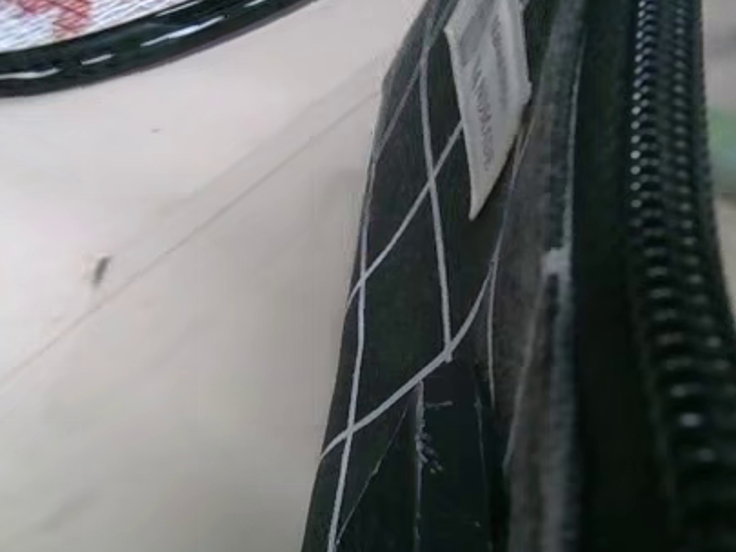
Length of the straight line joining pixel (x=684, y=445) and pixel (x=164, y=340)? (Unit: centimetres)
I get 17.4 centimetres.

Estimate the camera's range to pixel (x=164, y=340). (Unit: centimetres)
Close to 21.0 centimetres.

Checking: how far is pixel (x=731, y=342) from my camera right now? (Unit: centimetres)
Close to 6.4 centimetres.

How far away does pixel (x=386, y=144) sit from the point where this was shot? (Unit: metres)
0.230 metres or so.

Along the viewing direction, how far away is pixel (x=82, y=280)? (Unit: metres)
It's roughly 0.245 metres from the lens.

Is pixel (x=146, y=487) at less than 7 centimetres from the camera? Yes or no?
no

